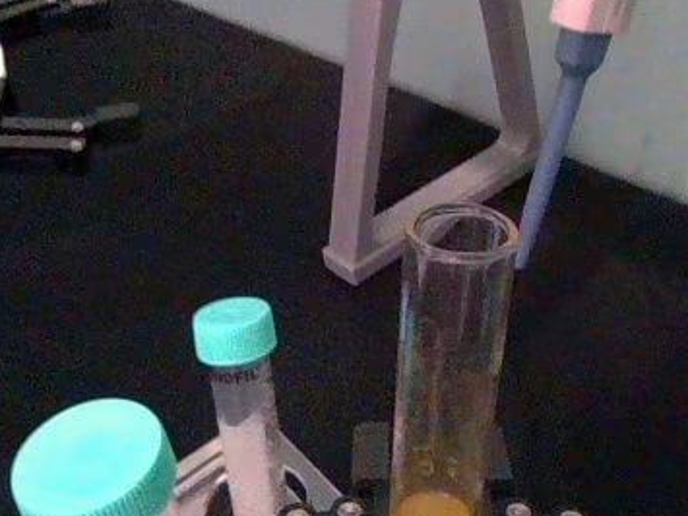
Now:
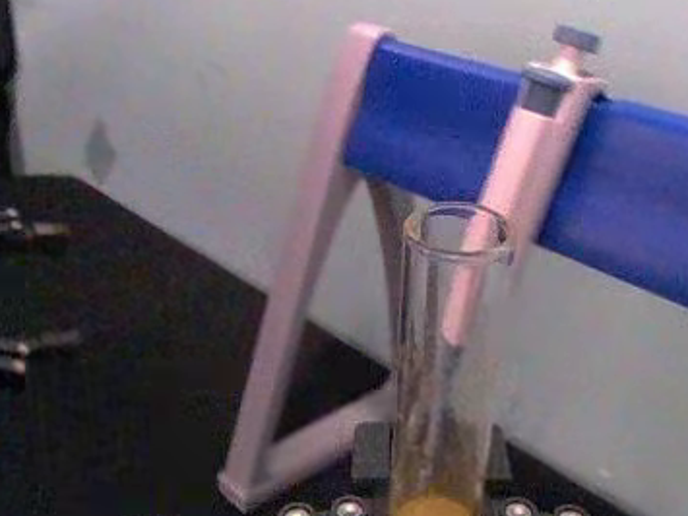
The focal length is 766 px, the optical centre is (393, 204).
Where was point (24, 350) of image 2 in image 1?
[78, 127]
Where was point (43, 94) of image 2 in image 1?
out of view
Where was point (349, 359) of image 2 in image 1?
[453, 123]
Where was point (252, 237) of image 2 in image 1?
[328, 9]
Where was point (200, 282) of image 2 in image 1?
[280, 66]
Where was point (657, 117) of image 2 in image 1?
out of view
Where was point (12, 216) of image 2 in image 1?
out of view
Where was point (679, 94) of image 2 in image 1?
out of view
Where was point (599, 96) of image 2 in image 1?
out of view
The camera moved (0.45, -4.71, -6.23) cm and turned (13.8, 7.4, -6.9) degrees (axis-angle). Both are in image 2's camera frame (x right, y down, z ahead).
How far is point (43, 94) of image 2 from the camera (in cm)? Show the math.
In image 1: out of view, so can't triangulate
Estimated depth: about 91.3 cm
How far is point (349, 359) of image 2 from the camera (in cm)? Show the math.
In image 1: (453, 123)
Lens distortion: small
Without the rotation = (453, 123) rotated by (-13.8, -7.4, 6.9) degrees = (352, 310)
Shift in y = 310 - 359 = -49 px
Pixels from centre = 310 - 204 = 106 px
Depth = (focal length * move down - pixels from centre * move ahead) / shift = (766 * (-4.71) - 106 * (-6.23)) / (-49) = (-3607.86 - (-660.38)) / (-49) = -2947.48 / (-49) = 60.2 cm
